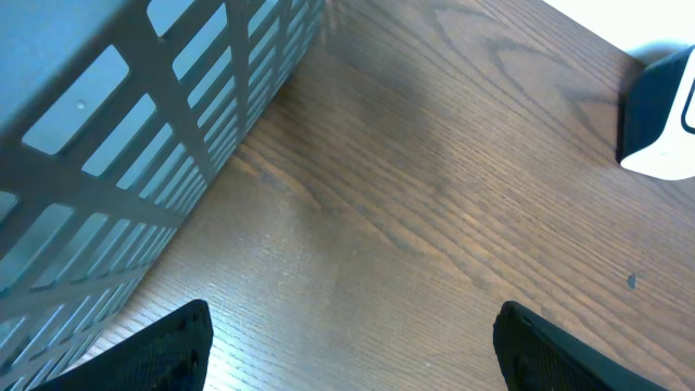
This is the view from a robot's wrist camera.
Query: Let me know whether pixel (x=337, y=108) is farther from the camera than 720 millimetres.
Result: No
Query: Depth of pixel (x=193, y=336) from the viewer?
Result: 91 millimetres
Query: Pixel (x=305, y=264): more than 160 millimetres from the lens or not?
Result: Yes
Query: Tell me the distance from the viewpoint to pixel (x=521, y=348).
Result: 79 millimetres
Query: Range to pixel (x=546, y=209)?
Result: 374 millimetres
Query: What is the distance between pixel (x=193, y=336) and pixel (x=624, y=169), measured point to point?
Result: 483 millimetres
